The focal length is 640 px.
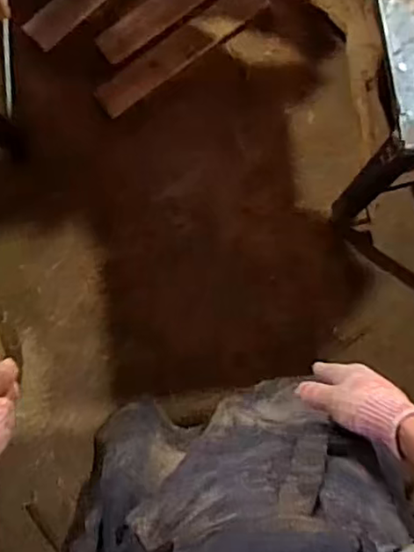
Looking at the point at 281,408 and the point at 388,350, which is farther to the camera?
the point at 388,350

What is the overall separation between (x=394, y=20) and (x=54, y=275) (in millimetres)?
929

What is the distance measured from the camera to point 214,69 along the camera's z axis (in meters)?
1.542

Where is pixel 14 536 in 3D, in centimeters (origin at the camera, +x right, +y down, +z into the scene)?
(-41.3, 56.1, 139.6)

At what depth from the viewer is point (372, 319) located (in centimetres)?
151.5

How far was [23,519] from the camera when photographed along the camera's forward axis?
4.626 feet

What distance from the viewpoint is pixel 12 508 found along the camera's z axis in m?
1.407

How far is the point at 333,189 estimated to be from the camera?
1.382 meters

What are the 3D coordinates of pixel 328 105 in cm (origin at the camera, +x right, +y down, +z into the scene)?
(27.7, -38.7, 144.4)

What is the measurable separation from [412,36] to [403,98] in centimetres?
9.1

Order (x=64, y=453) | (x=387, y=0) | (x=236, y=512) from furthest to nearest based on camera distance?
(x=64, y=453) > (x=387, y=0) > (x=236, y=512)

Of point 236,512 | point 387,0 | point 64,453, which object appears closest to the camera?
point 236,512

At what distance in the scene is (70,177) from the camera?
60.55 inches

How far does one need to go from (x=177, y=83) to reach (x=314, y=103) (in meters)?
0.334

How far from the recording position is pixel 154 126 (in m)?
1.552

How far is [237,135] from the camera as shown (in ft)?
5.041

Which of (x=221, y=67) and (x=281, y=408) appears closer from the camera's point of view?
(x=281, y=408)

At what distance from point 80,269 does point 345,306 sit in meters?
0.615

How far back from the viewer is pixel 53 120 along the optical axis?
1.528m

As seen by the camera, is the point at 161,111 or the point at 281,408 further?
the point at 161,111

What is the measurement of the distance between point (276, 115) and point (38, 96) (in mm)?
560

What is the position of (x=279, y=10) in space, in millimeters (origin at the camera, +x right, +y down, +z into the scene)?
(175, -632, 1517)

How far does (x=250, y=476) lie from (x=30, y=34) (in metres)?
1.245
